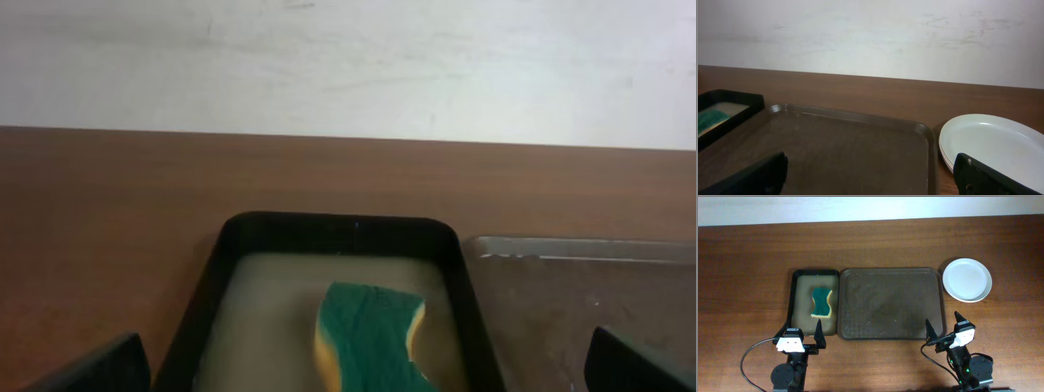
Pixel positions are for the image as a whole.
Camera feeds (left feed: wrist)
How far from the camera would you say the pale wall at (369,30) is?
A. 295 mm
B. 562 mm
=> B
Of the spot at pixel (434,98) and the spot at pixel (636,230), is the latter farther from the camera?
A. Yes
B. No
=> B
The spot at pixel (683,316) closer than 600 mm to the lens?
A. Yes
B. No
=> A
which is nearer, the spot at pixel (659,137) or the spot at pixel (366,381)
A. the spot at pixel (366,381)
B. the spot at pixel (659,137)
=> A
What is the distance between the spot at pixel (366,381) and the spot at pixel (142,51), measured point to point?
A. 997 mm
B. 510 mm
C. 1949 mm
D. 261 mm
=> B
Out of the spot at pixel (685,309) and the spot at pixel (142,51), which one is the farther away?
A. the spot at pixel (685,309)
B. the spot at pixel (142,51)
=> B
